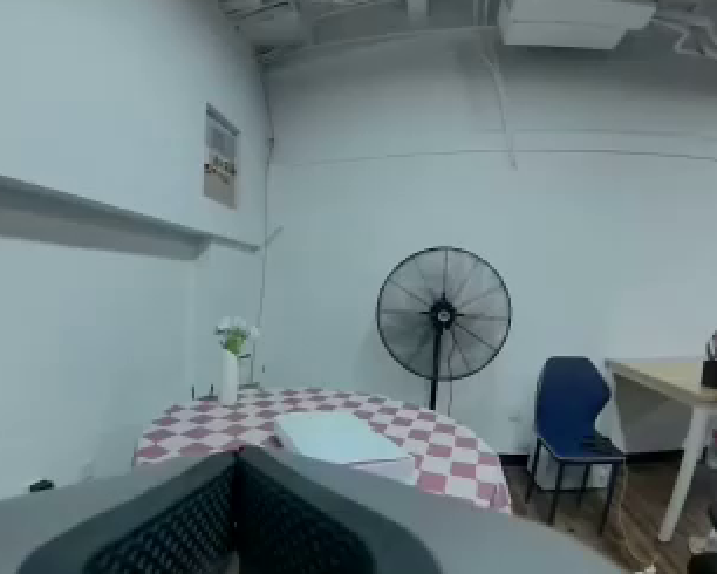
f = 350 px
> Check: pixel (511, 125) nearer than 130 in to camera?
Yep.
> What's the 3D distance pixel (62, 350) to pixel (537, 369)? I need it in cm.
Approx. 265.4 cm.
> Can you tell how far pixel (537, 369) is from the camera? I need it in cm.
Approx. 236.6 cm.
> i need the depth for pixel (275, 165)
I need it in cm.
Approx. 257.4 cm.
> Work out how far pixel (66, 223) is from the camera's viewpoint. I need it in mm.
Approx. 995 mm.
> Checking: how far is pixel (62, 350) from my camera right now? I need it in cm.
Approx. 98.0 cm.
